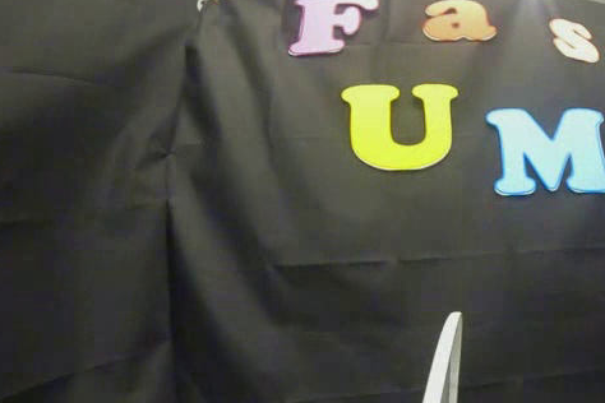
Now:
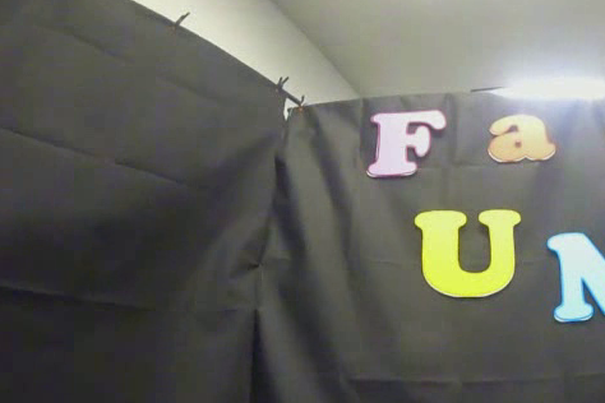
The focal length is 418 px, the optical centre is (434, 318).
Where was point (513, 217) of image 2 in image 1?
[450, 91]
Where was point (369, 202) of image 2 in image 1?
[291, 80]
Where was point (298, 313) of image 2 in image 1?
[213, 202]
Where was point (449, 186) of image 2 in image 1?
[380, 62]
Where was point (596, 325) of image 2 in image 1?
[539, 200]
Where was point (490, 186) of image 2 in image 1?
[425, 63]
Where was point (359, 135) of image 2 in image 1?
[280, 18]
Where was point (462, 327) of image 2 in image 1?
[397, 201]
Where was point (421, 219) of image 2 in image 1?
[349, 94]
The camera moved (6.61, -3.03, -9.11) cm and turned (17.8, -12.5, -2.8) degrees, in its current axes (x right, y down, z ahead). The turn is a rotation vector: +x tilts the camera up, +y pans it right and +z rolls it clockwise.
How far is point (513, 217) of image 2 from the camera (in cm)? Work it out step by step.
In image 1: (450, 91)
Lens distortion: too large to triangulate
Depth ~ 133.1 cm
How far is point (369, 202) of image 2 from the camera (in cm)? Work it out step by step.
In image 1: (291, 80)
Lens distortion: too large to triangulate
Depth ~ 134.9 cm
